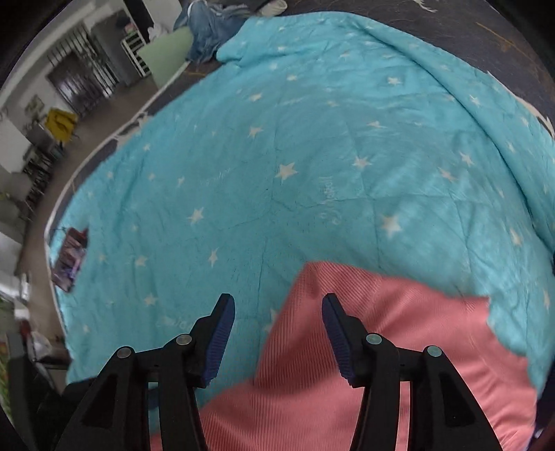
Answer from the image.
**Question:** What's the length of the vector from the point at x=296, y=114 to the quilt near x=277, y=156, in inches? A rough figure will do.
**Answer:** approximately 4 in

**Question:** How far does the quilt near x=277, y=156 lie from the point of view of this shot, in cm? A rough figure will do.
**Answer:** approximately 25 cm

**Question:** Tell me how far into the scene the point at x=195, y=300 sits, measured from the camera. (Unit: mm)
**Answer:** approximately 188 mm

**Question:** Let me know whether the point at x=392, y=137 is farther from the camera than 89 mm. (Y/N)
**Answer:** Y

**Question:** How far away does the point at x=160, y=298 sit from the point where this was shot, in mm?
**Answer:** approximately 208 mm

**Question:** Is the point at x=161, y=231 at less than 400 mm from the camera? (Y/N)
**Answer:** Y

